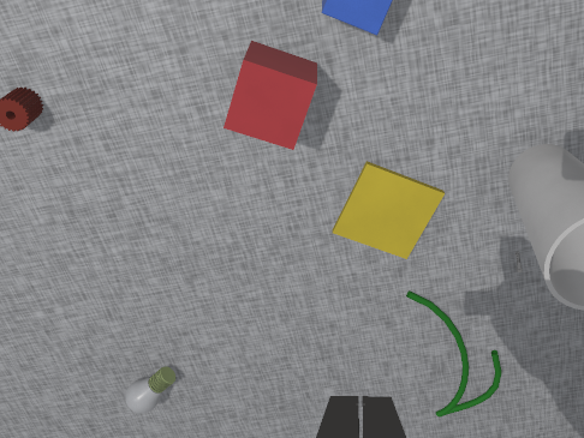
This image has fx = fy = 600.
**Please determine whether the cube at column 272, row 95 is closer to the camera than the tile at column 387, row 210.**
yes

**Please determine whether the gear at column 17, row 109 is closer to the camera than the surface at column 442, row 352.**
yes

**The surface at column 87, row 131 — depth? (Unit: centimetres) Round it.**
approx. 43cm

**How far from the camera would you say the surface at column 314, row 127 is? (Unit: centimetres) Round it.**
approx. 42cm

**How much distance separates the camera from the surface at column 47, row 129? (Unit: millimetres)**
approx. 433mm

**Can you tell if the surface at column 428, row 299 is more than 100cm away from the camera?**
no

